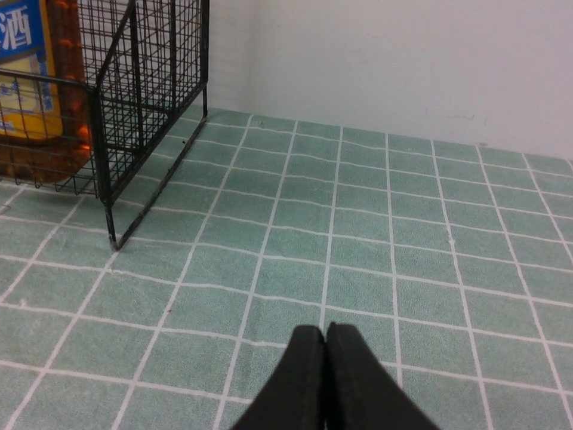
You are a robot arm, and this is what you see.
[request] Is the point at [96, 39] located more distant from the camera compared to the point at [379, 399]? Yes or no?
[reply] yes
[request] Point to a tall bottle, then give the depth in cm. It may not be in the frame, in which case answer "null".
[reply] [4, 89], 38.5 centimeters
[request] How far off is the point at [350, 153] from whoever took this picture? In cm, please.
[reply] 55.7 centimeters
